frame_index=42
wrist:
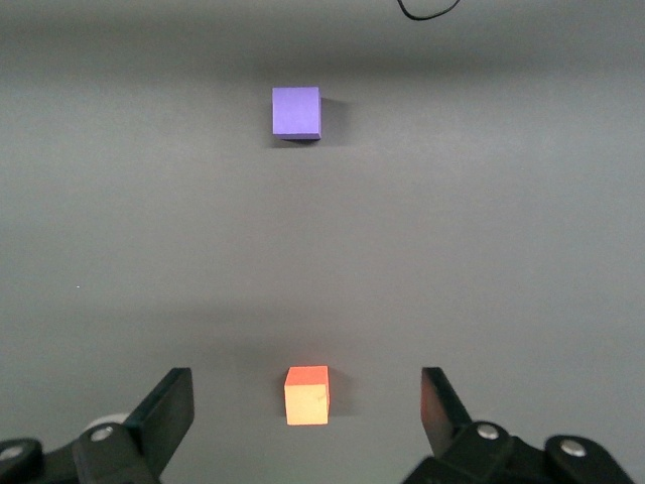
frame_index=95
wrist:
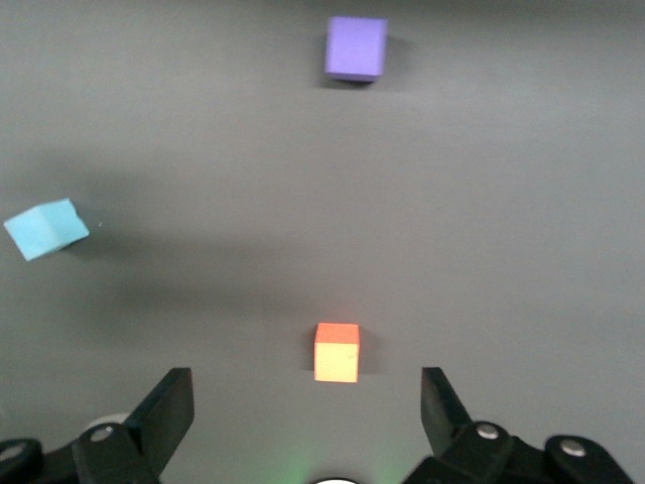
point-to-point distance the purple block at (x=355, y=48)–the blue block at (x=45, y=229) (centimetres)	47.7
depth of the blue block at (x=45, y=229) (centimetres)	53.4
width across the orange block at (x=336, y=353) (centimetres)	6.5
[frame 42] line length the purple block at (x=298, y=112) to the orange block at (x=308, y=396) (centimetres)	40.1
